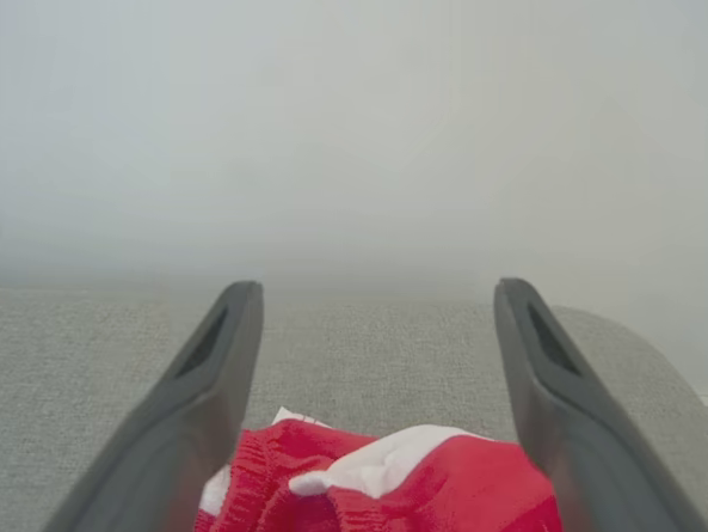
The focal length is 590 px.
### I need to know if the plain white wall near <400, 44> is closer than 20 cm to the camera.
No.

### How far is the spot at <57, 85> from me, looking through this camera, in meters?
0.40 m.

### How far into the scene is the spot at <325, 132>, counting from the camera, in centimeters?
44 cm.

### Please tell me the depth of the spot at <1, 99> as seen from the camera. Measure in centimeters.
40 cm.

